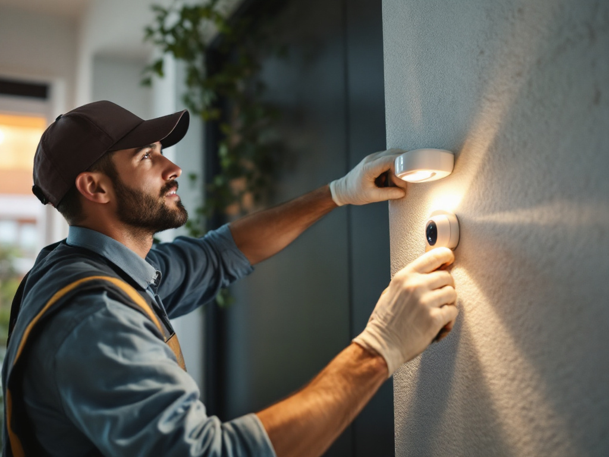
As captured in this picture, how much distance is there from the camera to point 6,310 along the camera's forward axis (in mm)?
3151

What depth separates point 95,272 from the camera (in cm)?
83

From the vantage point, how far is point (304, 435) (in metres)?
0.73

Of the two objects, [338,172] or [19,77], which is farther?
[19,77]

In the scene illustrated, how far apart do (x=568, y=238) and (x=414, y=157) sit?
25cm

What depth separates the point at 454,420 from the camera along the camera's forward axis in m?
0.81

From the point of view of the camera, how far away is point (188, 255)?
1.29 m

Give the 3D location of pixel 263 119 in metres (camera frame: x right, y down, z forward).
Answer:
(-0.15, -0.39, 1.91)

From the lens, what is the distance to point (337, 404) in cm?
75

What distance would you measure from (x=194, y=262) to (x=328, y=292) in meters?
0.40

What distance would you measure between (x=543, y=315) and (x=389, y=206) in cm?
40

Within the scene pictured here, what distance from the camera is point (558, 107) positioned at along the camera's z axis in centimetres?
66

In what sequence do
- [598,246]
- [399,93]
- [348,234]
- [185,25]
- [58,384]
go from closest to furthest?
[598,246] → [58,384] → [399,93] → [348,234] → [185,25]

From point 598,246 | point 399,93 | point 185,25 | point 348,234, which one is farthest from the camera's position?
point 185,25

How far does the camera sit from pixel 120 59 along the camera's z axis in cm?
307

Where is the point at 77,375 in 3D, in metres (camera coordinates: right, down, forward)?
(-0.30, 0.20, 0.70)

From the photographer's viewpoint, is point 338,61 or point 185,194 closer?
point 338,61

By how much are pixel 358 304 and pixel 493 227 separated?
64 centimetres

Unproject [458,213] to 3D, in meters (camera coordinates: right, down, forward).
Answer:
(0.23, -0.02, 0.83)

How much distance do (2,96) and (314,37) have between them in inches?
103

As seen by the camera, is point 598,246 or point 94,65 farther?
point 94,65

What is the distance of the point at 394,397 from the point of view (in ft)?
3.18

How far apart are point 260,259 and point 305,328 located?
0.36 meters
